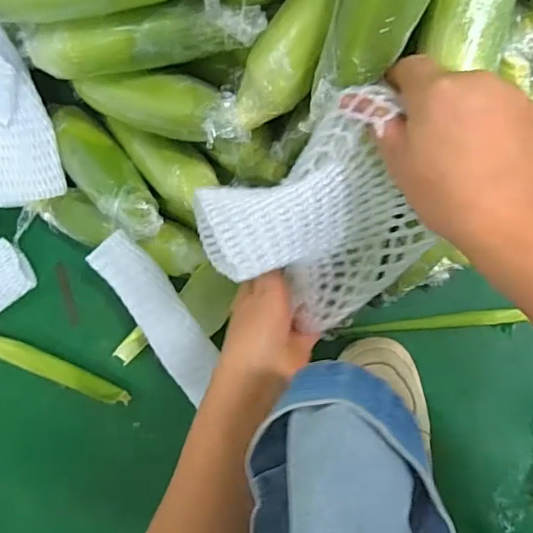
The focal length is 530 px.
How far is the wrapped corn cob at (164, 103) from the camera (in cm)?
46.5
